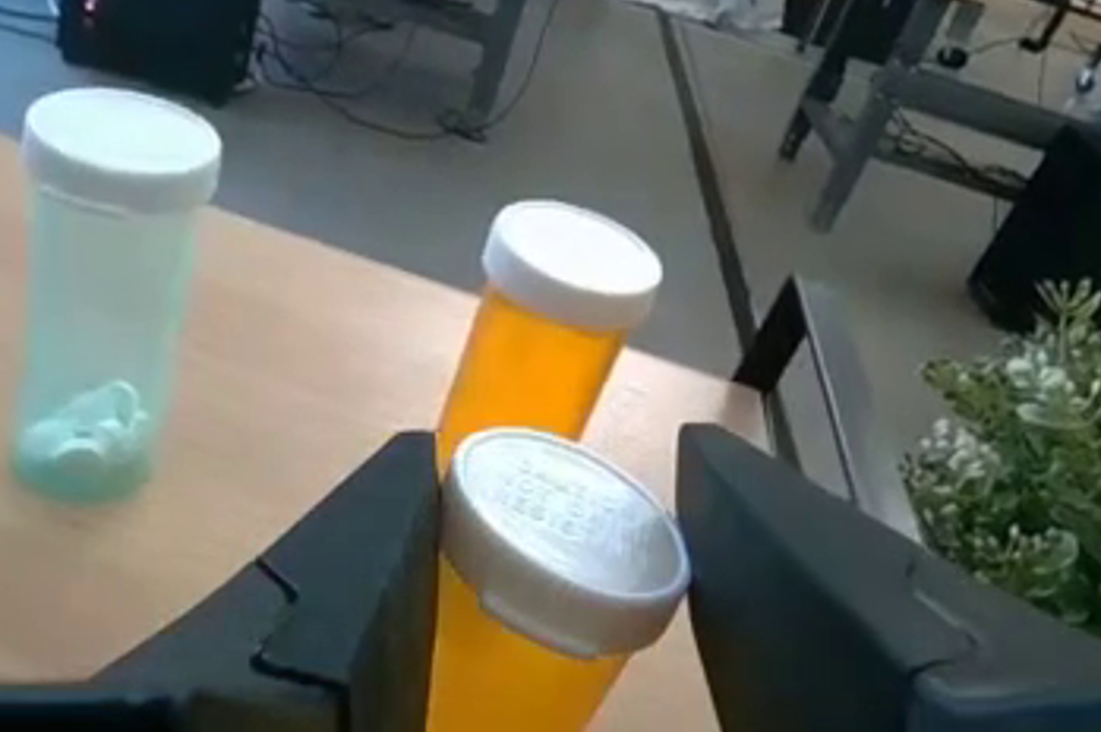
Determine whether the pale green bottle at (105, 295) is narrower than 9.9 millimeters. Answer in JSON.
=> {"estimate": false}
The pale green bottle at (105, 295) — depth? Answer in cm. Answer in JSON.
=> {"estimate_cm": 14}
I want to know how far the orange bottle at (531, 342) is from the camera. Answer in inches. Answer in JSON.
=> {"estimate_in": 6}
